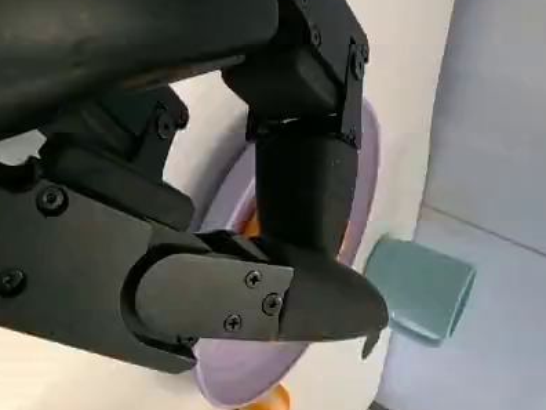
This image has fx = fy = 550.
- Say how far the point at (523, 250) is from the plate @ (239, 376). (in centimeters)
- 36.7 cm.
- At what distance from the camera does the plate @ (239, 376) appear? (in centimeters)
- 34.8 cm.
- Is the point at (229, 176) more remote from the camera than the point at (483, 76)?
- No.
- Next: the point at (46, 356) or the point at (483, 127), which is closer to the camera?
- The point at (46, 356).
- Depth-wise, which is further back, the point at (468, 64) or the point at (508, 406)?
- The point at (508, 406).
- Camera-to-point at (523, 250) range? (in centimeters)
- 57.0 cm.
